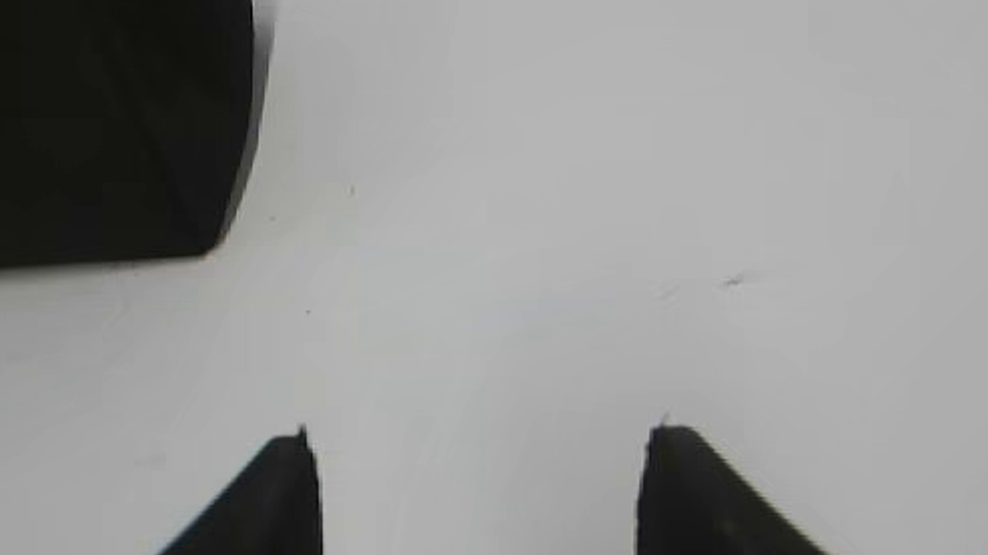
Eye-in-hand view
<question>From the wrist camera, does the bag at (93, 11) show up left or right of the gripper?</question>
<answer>left</answer>
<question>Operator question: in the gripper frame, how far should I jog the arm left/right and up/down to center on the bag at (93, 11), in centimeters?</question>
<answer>left by 12.6 cm, up by 2.6 cm</answer>
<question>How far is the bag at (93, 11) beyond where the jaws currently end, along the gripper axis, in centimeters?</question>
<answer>about 24.8 cm</answer>
